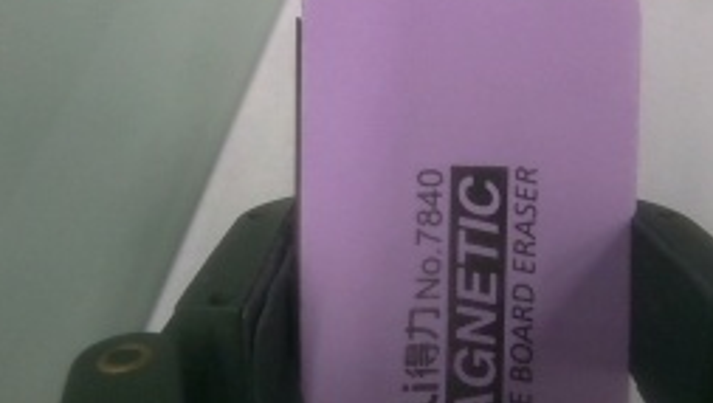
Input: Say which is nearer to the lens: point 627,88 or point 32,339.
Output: point 627,88
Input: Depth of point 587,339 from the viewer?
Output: around 3 inches
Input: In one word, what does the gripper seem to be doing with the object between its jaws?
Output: Grasping
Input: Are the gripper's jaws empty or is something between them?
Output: Something is between them
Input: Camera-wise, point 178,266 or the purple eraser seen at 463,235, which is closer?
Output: the purple eraser seen at 463,235
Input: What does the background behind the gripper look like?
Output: Plain grey-green and whitish areas
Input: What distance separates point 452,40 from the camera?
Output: around 3 inches
